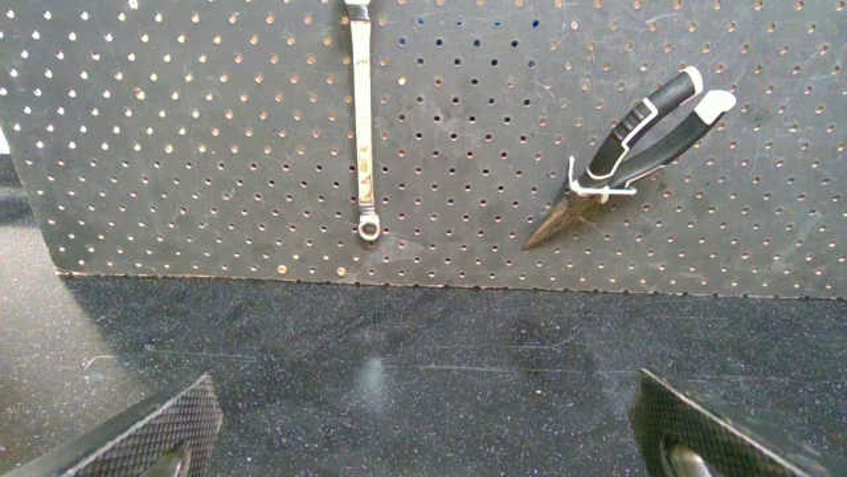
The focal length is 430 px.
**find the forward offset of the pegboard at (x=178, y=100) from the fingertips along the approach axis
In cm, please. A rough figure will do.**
25 cm

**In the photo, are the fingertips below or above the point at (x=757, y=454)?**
above

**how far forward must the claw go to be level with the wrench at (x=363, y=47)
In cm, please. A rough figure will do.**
25 cm

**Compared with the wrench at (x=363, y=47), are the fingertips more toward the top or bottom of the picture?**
bottom

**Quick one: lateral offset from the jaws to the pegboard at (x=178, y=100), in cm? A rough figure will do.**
19 cm left

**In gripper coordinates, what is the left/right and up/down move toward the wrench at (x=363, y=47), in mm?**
51 mm left, 61 mm up

